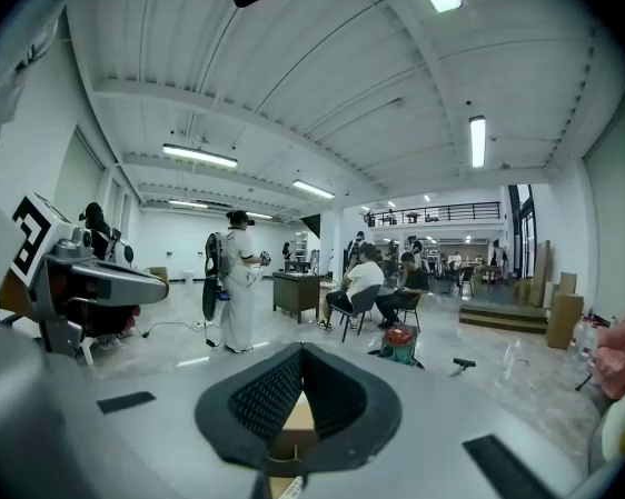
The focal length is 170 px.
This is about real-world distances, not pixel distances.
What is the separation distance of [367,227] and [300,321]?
3907 mm

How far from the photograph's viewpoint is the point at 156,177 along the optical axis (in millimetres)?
2979

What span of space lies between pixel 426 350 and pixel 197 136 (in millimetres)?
4366

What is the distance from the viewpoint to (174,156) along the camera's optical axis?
7.756 feet

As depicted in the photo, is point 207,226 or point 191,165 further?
point 207,226

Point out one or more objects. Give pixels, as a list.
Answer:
- box (283, 453)

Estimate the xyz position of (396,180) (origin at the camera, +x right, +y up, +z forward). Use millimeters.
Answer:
(1926, 1586, 3540)

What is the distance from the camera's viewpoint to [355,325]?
234.4 cm

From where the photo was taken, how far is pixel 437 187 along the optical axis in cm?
313.2

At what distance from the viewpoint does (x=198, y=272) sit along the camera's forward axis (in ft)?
17.300

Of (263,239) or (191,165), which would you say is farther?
(263,239)

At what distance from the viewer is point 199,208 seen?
4981mm

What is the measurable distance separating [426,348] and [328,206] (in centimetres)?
464.4

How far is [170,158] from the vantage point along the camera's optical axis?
2400 millimetres

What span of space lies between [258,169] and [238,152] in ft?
2.268

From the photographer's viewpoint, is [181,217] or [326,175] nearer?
[326,175]

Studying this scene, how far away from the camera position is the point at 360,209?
17.792 ft

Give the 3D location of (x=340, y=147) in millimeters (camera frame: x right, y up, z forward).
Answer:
(481, 1692, 2556)
